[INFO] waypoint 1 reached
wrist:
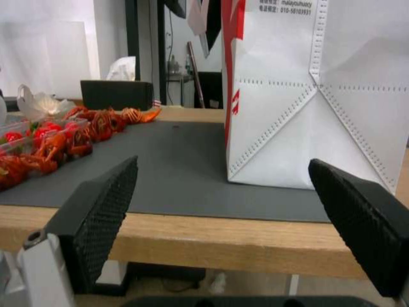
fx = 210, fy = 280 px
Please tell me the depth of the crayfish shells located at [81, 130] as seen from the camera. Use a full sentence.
Measured from the camera, the crayfish shells located at [81, 130] are 36.2 centimeters away.
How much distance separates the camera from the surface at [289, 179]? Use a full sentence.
From the look of it, the surface at [289, 179] is 25.1 centimeters from the camera.
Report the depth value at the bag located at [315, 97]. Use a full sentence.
The range from the camera to the bag located at [315, 97] is 23.2 centimeters.
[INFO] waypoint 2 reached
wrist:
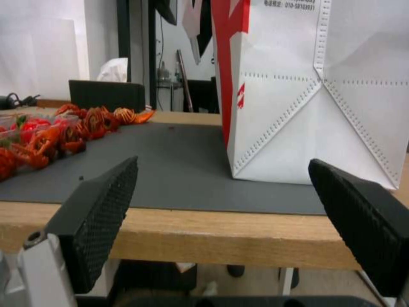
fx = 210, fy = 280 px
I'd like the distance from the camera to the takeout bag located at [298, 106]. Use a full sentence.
The distance between the lens and the takeout bag located at [298, 106] is 23.5 centimeters.
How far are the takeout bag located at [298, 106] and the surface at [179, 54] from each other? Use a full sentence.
The distance from the takeout bag located at [298, 106] to the surface at [179, 54] is 254.4 centimeters.
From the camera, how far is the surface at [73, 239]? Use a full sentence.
The surface at [73, 239] lies at roughly 6.3 centimeters from the camera.
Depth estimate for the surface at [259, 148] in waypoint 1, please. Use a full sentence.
In camera coordinates, the surface at [259, 148] in waypoint 1 has a depth of 24.7 centimeters.
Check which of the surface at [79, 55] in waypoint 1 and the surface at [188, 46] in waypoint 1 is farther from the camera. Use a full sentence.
Comparing the surface at [188, 46] in waypoint 1 and the surface at [79, 55] in waypoint 1, the more distant object is the surface at [188, 46] in waypoint 1.
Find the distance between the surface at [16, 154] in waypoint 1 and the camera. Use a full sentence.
The photo places the surface at [16, 154] in waypoint 1 at a depth of 26.2 centimeters.
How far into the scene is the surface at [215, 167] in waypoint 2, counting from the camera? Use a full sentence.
The range from the camera to the surface at [215, 167] in waypoint 2 is 28.9 centimeters.
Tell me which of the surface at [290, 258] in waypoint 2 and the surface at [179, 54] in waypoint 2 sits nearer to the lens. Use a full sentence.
Of the two, the surface at [290, 258] in waypoint 2 and the surface at [179, 54] in waypoint 2, the one nearest the camera is the surface at [290, 258] in waypoint 2.
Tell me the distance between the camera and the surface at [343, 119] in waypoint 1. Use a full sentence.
The distance from the camera to the surface at [343, 119] in waypoint 1 is 23.1 centimeters.
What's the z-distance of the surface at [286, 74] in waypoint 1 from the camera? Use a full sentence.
The surface at [286, 74] in waypoint 1 sits 22.8 centimeters from the camera.
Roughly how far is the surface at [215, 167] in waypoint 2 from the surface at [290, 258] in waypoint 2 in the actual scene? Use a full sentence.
In the real scene, the surface at [215, 167] in waypoint 2 and the surface at [290, 258] in waypoint 2 are separated by 14.5 centimeters, point to point.
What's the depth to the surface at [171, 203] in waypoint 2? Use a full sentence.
The depth at the surface at [171, 203] in waypoint 2 is 20.0 centimeters.
